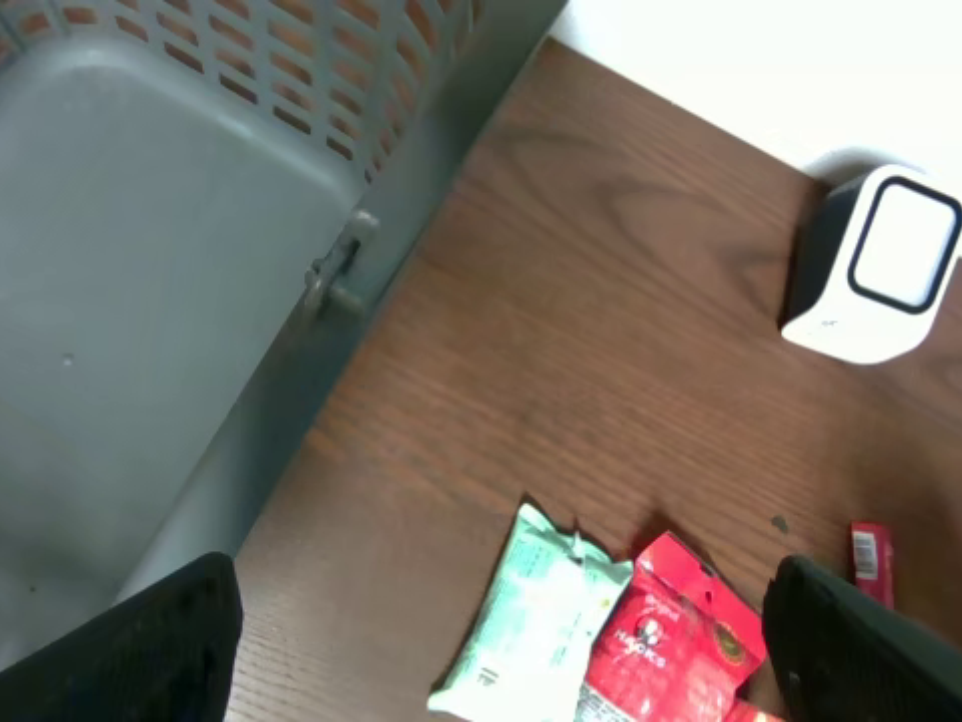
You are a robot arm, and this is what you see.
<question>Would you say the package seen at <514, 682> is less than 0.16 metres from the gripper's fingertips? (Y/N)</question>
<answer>N</answer>
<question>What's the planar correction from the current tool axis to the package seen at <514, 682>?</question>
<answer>0.010 metres right, then 0.264 metres down</answer>
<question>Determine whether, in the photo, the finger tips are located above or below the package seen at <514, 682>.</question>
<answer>above</answer>
